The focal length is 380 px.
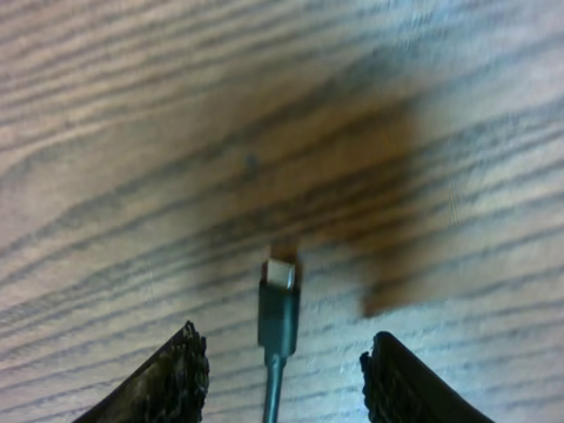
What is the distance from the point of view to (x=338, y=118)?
3.73 inches

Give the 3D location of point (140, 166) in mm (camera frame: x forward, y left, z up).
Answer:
(108, 40, 13)

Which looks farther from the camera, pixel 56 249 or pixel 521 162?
pixel 56 249

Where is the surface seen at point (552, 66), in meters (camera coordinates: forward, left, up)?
(0.083, -0.061, 0.033)

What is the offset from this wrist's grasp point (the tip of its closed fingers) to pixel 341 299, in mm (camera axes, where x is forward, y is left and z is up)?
(13, -14, 10)

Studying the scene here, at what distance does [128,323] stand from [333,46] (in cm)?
10.3

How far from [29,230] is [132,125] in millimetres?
51

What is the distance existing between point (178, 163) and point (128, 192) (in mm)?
18

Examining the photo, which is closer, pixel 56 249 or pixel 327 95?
pixel 327 95

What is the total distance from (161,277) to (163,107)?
0.164 ft

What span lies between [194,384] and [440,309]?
0.066m

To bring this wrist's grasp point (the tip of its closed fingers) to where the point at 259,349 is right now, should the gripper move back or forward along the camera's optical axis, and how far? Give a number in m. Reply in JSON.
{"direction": "forward", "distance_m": 0.022}

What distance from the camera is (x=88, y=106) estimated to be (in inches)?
4.19

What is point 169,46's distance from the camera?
9.8 centimetres

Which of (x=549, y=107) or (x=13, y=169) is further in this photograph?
(x=13, y=169)

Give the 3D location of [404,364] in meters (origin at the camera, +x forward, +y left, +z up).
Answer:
(0.073, -0.024, -0.030)

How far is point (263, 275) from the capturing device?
0.361 ft

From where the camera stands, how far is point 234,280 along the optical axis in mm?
112

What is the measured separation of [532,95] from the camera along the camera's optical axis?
3.37 inches

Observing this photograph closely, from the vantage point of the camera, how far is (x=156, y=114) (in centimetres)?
10.3

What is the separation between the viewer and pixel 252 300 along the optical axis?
0.113 metres

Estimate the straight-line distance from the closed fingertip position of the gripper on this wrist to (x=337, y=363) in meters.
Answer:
0.026

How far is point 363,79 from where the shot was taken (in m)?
0.092

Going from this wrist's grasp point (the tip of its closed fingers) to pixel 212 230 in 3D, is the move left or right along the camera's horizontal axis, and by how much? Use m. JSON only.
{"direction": "left", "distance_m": 0.023}

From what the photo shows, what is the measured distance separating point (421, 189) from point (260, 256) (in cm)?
4.7
